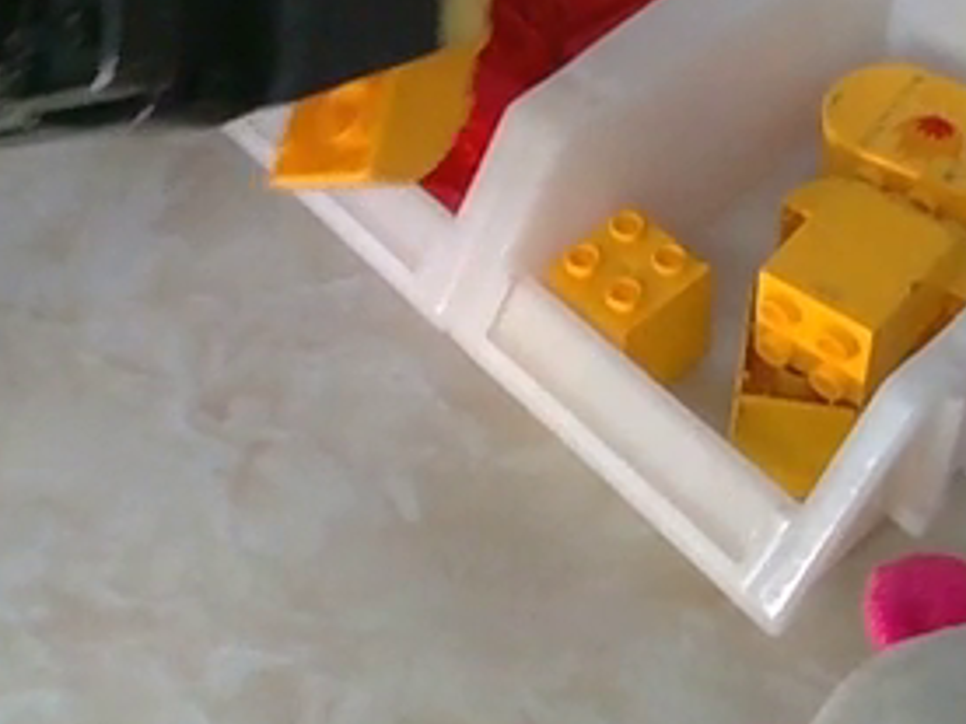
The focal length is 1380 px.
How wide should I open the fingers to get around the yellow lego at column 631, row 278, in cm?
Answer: 3.2 cm
